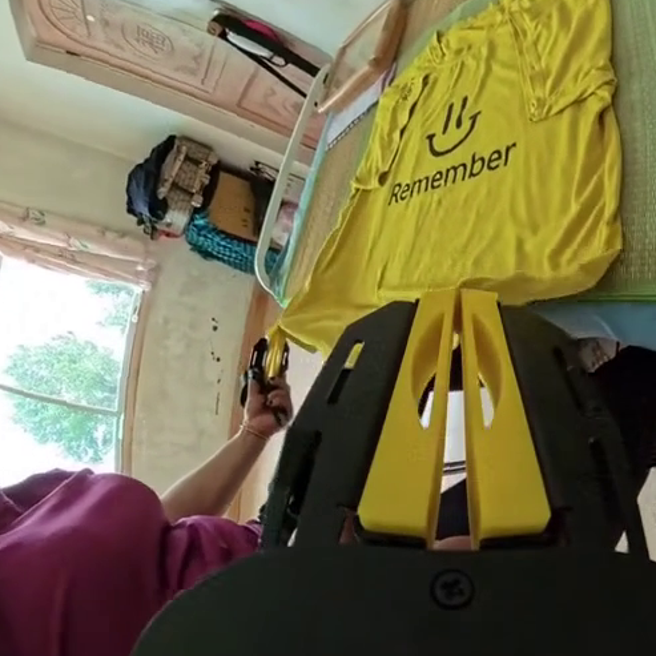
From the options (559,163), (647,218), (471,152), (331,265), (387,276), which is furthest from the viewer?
(331,265)

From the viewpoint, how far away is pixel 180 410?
380.0 cm

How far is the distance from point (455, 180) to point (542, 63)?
25.7 centimetres

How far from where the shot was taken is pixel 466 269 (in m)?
0.52

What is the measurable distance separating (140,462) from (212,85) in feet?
11.31

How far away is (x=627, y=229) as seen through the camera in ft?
0.99

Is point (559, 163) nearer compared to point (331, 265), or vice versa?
point (559, 163)

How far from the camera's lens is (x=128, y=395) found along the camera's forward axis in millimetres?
3598

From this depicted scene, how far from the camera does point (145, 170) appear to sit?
248.3 centimetres

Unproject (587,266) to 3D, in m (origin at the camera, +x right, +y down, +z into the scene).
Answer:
(0.275, -0.065, 0.327)

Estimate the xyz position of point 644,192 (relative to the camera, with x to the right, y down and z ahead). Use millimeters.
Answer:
(336, -150, 285)

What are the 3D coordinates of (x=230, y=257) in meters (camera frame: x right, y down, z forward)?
(-0.933, -0.639, 3.508)

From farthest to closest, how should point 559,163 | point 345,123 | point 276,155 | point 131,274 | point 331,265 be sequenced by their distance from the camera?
point 131,274
point 276,155
point 345,123
point 331,265
point 559,163

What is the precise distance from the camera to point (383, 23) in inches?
38.67

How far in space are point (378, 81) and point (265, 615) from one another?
125.7 centimetres

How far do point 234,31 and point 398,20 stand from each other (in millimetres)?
795

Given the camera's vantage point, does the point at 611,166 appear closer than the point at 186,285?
Yes

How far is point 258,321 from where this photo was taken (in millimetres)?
3957

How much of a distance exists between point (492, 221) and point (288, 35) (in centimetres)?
152.2

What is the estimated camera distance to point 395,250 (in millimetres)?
711

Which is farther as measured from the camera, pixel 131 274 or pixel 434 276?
pixel 131 274

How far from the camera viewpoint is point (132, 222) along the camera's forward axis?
3.19 meters

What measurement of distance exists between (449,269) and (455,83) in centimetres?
44.4
